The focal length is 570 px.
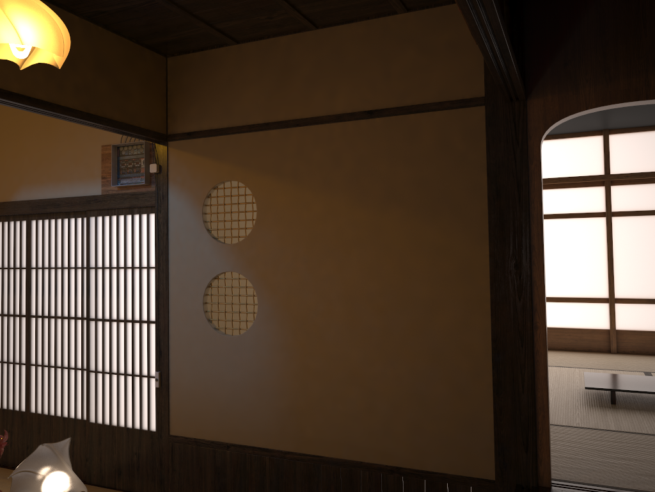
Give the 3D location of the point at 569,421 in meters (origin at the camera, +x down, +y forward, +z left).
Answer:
(1.35, 4.00, -1.71)

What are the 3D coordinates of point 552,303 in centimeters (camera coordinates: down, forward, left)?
(139, 1063, -421)

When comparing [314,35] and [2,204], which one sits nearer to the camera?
[314,35]

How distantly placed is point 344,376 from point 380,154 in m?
1.33

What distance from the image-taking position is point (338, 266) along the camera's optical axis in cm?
340

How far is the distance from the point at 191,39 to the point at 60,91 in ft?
3.04

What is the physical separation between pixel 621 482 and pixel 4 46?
4120 mm

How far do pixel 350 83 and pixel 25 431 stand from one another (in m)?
3.68

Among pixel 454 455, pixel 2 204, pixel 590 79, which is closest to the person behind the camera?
pixel 590 79

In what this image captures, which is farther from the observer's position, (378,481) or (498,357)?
(378,481)

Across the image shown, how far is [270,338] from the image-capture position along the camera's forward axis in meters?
3.57

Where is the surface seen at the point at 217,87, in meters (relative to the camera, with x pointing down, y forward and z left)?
(-0.95, 3.78, 0.74)

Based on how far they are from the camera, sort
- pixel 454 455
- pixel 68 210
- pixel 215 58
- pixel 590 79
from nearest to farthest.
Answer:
pixel 590 79, pixel 454 455, pixel 215 58, pixel 68 210

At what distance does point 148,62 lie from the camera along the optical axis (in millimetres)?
3791

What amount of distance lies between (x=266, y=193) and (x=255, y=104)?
0.58 metres

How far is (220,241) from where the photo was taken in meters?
3.76

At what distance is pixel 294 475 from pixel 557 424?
187 cm

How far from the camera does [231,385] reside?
3670mm

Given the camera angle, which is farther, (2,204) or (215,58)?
(2,204)

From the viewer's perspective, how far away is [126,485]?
4.01 meters

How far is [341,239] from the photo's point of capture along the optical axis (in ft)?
11.1

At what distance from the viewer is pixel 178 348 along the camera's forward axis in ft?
12.6

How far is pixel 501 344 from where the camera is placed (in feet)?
9.86
